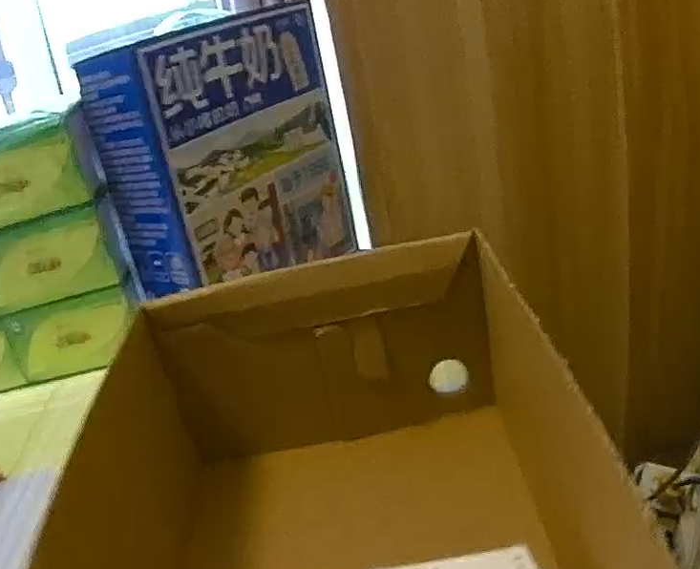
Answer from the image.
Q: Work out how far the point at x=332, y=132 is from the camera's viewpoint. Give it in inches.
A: 28.8 in.
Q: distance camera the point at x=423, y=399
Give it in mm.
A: 469 mm.
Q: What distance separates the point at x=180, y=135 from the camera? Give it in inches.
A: 22.5 in.
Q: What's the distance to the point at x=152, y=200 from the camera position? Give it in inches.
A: 23.1 in.
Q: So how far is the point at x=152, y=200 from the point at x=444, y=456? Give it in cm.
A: 32.4 cm.
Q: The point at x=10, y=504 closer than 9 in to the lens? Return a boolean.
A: False
